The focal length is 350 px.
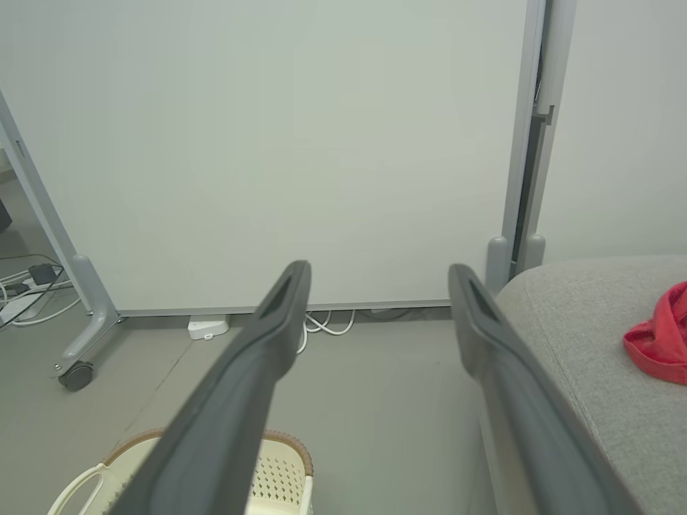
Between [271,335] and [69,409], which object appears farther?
[69,409]

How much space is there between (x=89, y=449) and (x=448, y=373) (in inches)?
27.60

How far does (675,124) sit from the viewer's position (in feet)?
1.779

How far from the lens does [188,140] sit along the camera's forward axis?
2.242 feet

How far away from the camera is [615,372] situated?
0.261m

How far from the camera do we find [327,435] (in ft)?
2.091

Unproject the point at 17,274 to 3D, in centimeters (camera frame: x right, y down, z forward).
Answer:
(-110.3, 5.7, 125.8)

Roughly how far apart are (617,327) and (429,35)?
506 mm

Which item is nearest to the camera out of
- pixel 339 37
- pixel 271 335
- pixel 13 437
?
pixel 271 335

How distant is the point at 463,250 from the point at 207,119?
1.847 ft

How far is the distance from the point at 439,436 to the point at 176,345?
26.06 inches

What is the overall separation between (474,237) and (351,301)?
321 millimetres

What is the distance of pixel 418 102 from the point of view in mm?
596

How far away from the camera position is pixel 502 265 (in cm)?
73.2

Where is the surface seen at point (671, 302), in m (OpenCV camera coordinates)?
(0.267, 0.038, 0.251)

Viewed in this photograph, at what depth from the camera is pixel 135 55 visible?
0.620 m

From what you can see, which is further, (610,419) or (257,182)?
(257,182)

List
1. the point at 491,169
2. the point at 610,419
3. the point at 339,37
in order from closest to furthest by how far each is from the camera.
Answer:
the point at 610,419 → the point at 339,37 → the point at 491,169

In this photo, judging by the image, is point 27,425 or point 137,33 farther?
point 27,425

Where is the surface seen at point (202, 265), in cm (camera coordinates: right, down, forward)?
(-31.6, 1.7, 82.7)

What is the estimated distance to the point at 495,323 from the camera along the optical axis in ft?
0.258

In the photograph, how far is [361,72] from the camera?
586mm

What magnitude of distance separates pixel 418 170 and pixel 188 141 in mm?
437
